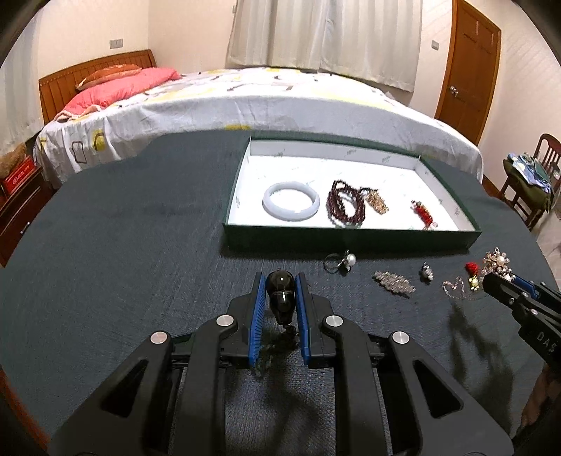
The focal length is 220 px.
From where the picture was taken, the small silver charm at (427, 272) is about 7.4 in away.
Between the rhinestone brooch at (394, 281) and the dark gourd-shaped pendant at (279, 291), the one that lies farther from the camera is the rhinestone brooch.
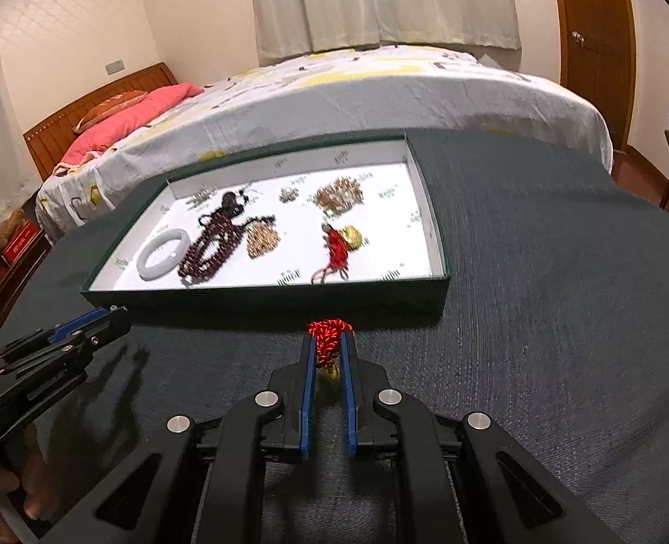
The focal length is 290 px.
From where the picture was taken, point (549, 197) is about 9.0 in away.
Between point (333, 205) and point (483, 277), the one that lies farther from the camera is point (333, 205).
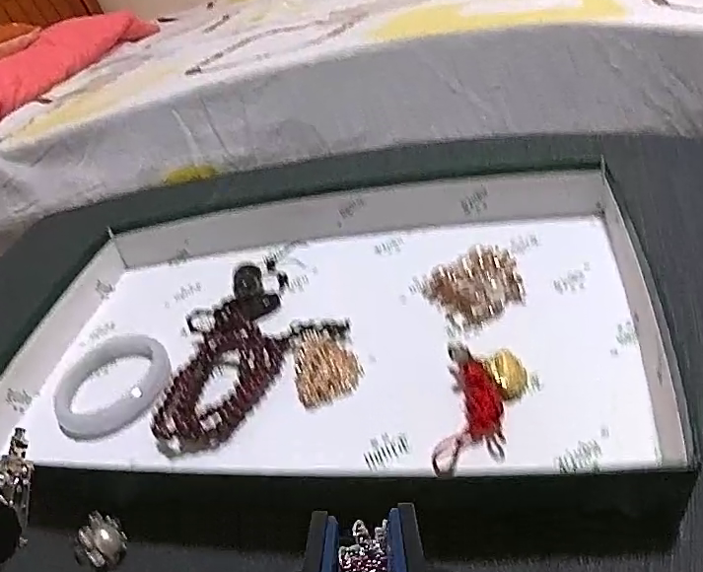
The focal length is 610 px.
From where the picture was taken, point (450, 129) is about 20.6 in away.
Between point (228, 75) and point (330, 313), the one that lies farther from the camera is point (228, 75).
